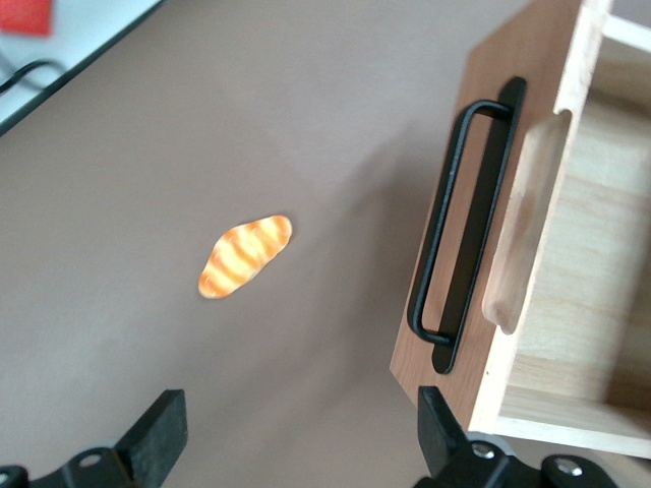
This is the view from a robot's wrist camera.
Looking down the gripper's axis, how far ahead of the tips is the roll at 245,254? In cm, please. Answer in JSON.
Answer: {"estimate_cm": 32}
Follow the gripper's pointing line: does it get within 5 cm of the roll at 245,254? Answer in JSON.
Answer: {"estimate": false}
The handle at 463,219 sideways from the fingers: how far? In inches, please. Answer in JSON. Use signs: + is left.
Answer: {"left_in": -4}
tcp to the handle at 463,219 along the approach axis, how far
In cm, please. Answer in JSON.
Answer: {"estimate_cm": 14}
